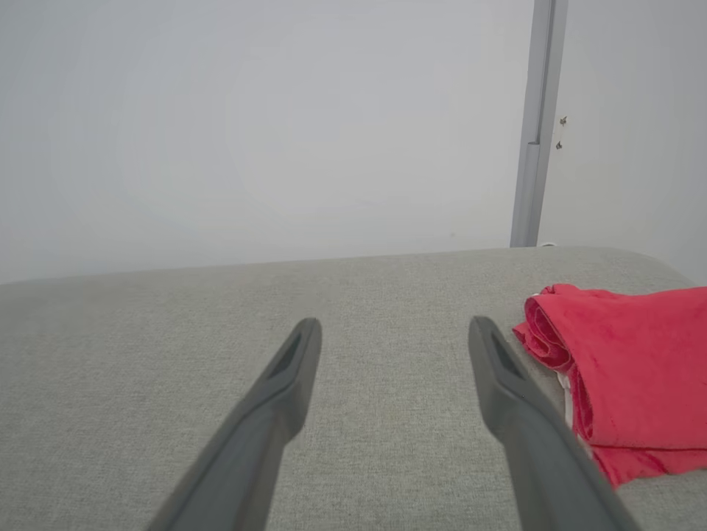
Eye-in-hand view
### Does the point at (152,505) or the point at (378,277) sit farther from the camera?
Looks like the point at (378,277).

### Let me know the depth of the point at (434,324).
Roughly 31.6cm.

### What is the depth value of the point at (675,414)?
Looks like 18.6cm.

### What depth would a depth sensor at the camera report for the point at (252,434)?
7.1cm or so.

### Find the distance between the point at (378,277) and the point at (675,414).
~27.8cm

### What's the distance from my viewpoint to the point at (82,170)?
Its depth is about 62.4cm.

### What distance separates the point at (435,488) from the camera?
It's roughly 20.0cm from the lens.

